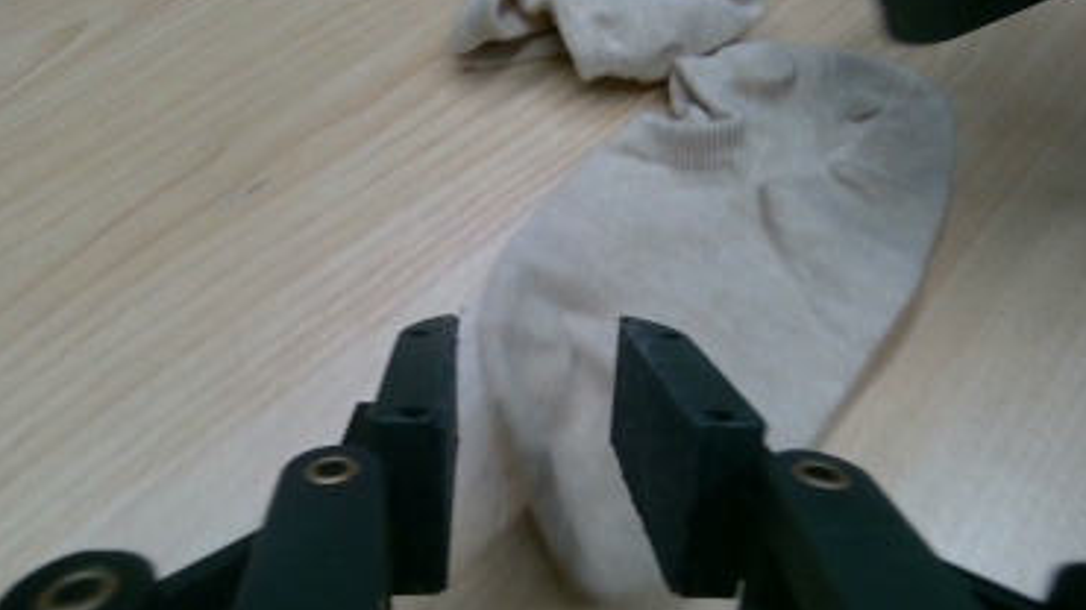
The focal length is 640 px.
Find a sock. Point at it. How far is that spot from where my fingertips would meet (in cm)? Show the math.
Where the fingertips would meet: at (533, 371), depth: about 11.2 cm
Sock: at (738, 227), depth: about 16.0 cm
Forward = object depth - fingertip depth = 16.0 - 11.2 = 4.8 cm
Right of the fingertips: about 5.6 cm
Down from the fingertips: about -3.4 cm
Distance = sqrt(forward^2 + right^2 + down^2) = sqrt(4.8^2 + 5.6^2 + (-3.4)^2) = 8.1 cm
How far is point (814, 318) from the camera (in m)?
0.146
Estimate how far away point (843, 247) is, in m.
0.155
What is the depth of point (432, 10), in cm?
22.2
